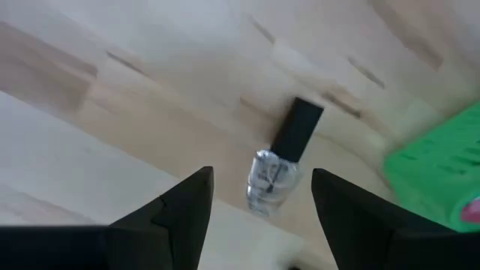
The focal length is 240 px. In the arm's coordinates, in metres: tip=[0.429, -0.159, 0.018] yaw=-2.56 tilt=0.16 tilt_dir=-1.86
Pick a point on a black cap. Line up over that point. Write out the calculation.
Black cap: at (298, 129)
Going straight down, the gripper lands at: (254, 160)
Offset right in the image ≈ 0.021 m
Offset up in the image ≈ 0.017 m
Image right, in the arm's axes = (cos(yaw), sin(yaw)) = (cos(-2.56), sin(-2.56)) = (-0.836, -0.549)
Image up, in the arm's axes = (-sin(yaw), cos(yaw)) = (0.549, -0.836)
Move = offset right × image right + offset up × image up = 0.021 × (-0.836, -0.549) + 0.017 × (0.549, -0.836) = (-0.008, -0.026) m
New position = tip + move = (0.429, -0.159) + (-0.008, -0.026) = (0.421, -0.185) m
Length of the move = √((-0.008)² + (-0.026)²) = 0.027 m
Lined up to begin with (within 0.02 m)? 0.027 ≥ 0.02, so no
